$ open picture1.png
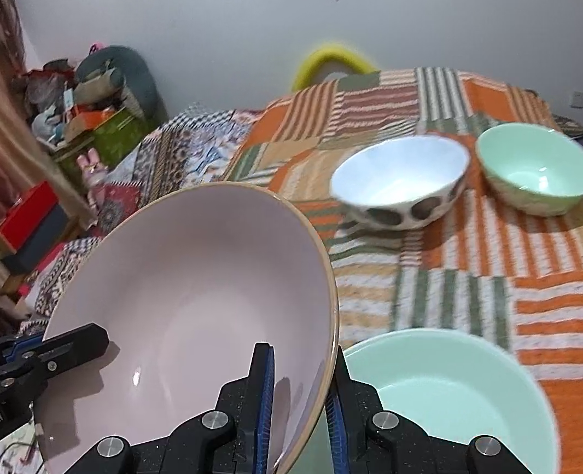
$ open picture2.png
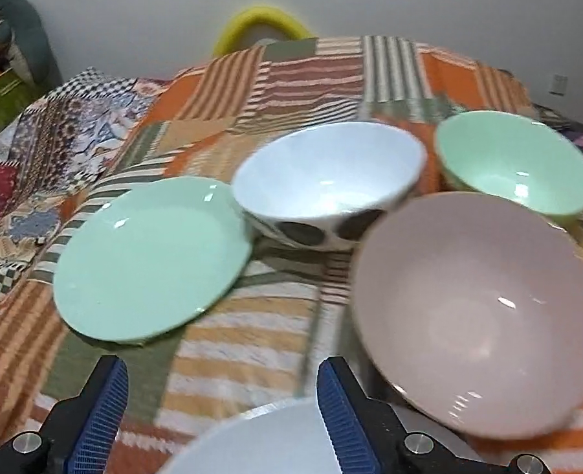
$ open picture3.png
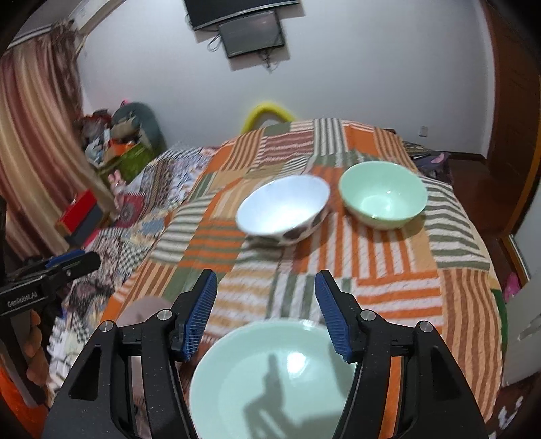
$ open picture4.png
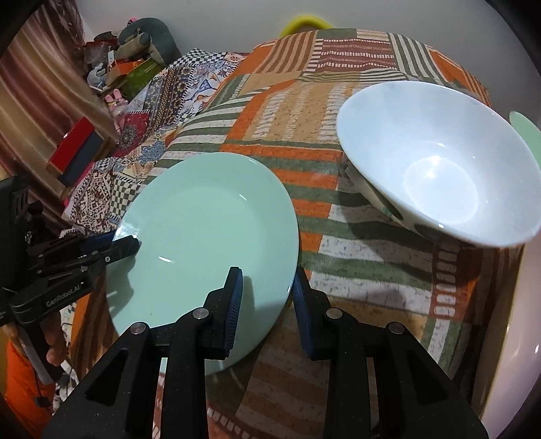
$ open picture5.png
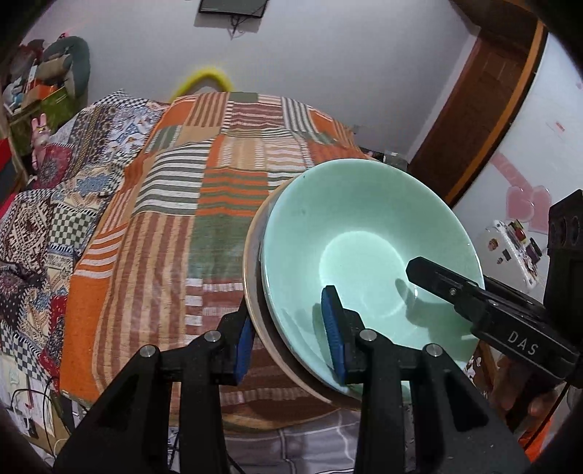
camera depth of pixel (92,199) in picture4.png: 50 cm
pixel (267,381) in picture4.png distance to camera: 10 cm
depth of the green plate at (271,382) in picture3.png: 18 cm
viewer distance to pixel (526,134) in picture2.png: 32 cm
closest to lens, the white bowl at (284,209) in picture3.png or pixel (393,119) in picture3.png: the white bowl at (284,209) in picture3.png
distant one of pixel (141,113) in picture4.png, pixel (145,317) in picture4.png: pixel (141,113) in picture4.png
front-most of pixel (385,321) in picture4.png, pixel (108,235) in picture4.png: pixel (385,321) in picture4.png
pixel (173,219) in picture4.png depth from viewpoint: 18 cm
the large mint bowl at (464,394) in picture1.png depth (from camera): 20 cm
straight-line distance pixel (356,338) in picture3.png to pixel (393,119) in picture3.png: 173 cm
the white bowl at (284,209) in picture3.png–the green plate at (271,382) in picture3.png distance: 26 cm
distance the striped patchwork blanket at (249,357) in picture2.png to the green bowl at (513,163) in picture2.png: 29 cm
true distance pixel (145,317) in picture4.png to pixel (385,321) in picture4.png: 17 cm
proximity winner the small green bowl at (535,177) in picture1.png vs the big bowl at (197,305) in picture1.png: the big bowl
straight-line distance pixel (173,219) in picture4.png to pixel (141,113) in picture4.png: 72 cm
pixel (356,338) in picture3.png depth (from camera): 7 cm
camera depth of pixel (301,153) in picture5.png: 46 cm
